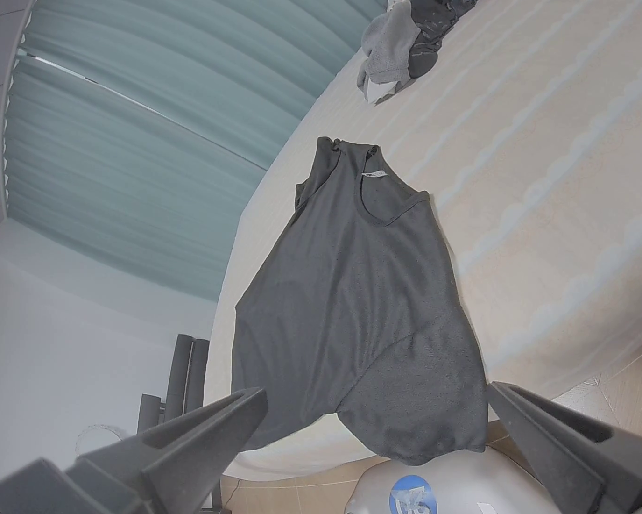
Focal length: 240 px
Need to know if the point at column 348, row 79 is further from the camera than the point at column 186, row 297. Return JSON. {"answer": false}
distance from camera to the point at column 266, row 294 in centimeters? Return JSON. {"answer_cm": 54.5}
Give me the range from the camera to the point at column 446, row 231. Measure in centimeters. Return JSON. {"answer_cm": 20.5}
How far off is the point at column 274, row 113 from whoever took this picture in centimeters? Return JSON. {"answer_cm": 148.1}
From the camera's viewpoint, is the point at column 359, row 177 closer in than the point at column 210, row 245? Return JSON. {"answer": true}
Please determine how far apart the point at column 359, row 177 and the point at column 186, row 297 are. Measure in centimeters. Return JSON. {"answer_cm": 271.1}
